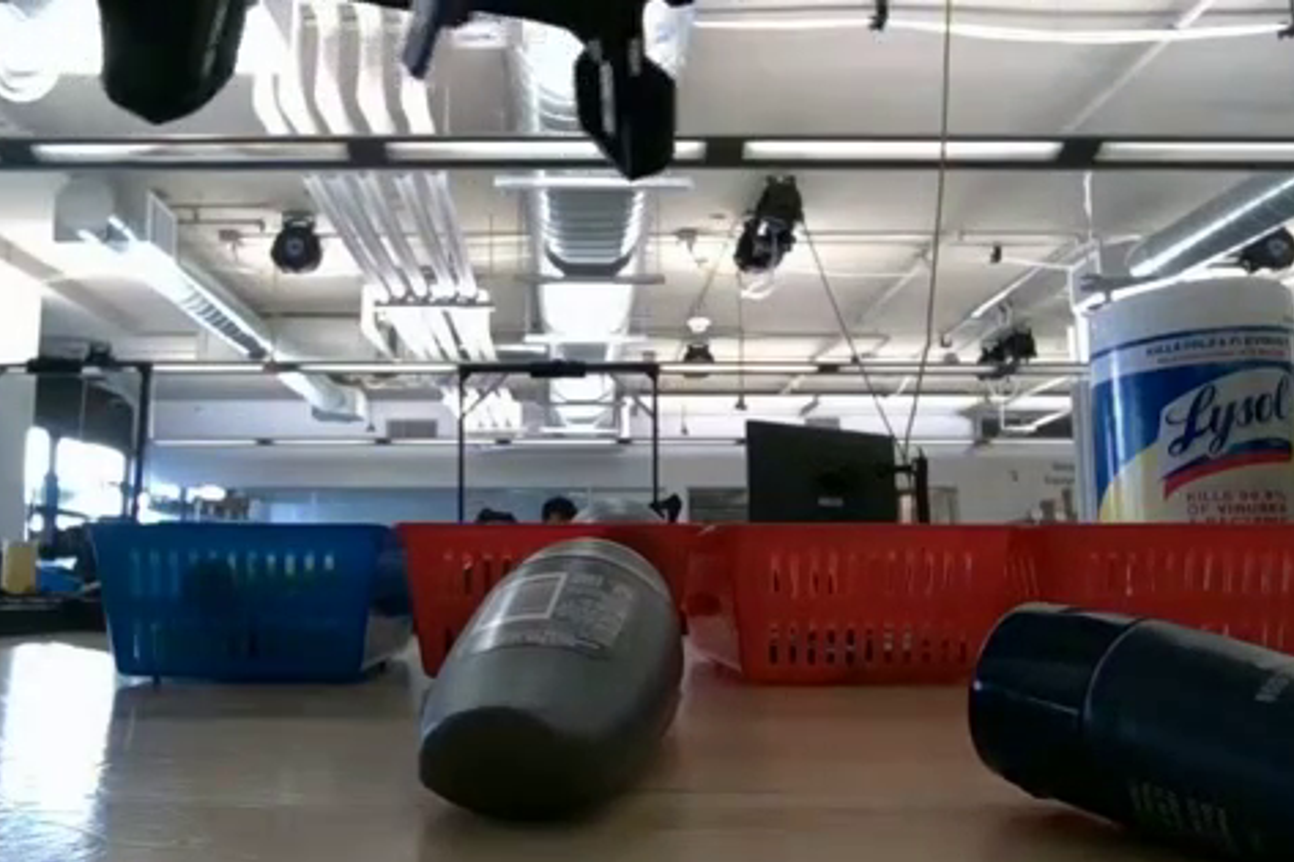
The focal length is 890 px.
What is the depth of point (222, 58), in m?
0.36
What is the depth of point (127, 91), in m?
0.32
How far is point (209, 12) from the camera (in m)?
0.35
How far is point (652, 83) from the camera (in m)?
0.38
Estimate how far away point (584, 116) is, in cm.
41.9
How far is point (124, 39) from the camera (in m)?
0.30
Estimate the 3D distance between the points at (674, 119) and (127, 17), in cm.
21.0
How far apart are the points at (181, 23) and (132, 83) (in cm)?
3.1
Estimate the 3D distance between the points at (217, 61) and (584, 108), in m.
0.16
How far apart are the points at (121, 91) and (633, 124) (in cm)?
19.3
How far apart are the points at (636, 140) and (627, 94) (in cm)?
2.8
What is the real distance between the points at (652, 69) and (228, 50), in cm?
17.4
